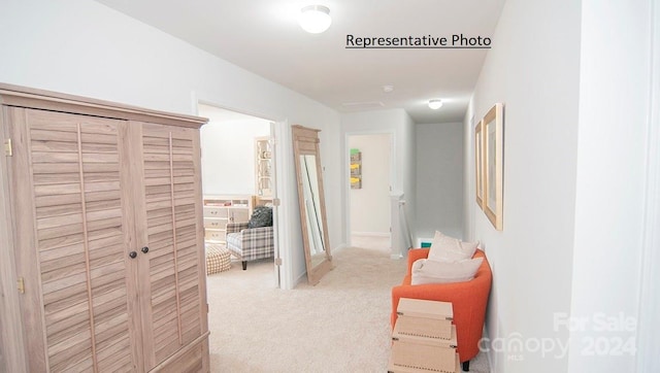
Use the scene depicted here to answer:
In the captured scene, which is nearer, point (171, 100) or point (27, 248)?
point (27, 248)

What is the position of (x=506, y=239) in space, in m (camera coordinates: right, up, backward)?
(1.01, -0.30, -1.97)

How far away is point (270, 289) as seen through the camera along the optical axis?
171 inches

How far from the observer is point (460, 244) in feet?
10.5

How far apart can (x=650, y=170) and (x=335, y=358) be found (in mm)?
2472

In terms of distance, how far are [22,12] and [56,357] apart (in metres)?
1.62

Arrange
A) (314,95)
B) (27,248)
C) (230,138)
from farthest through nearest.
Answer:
(230,138) > (314,95) > (27,248)

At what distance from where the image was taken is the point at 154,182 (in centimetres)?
202

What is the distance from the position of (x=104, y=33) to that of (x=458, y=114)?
630 centimetres

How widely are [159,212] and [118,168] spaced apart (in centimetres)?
37

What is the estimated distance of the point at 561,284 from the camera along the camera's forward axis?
3.39 feet

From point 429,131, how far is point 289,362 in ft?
22.7

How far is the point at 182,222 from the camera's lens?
7.32 feet

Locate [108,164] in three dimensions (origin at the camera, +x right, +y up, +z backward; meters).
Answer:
(-1.14, 0.11, -1.77)

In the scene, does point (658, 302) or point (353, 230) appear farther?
point (353, 230)

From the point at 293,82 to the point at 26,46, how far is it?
2641mm

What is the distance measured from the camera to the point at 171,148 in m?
2.15

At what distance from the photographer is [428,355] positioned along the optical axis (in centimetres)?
213

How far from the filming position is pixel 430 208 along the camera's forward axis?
8516 millimetres

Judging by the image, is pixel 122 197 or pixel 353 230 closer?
pixel 122 197

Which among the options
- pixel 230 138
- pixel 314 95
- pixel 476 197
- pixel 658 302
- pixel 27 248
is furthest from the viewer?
pixel 230 138

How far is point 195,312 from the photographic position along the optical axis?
234 cm

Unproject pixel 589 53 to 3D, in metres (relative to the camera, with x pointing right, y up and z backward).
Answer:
(0.66, 0.34, -0.87)
